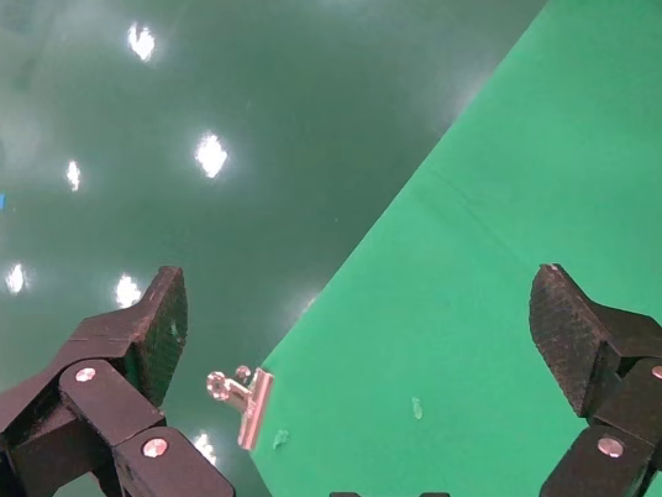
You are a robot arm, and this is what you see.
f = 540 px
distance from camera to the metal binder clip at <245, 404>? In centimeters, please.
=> 48.7 cm
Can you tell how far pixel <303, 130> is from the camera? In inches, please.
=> 18.3 in
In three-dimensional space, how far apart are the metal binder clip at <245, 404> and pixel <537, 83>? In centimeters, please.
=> 35.5 cm
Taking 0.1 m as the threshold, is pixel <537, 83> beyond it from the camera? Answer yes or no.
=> yes
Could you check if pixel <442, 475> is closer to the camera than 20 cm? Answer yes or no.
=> no
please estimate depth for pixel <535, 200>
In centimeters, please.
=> 32.1 cm
